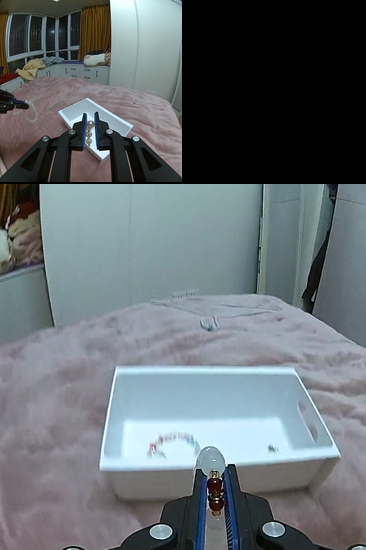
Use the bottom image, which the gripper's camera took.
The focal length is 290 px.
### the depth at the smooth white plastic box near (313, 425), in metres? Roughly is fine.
0.37 m

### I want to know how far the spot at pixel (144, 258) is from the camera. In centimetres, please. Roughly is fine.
132 cm

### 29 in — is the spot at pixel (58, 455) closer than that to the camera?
yes

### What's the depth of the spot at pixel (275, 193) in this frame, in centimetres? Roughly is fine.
148 cm

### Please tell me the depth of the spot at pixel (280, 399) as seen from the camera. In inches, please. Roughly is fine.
18 in

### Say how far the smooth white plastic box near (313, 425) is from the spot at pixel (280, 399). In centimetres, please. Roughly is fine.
10 cm

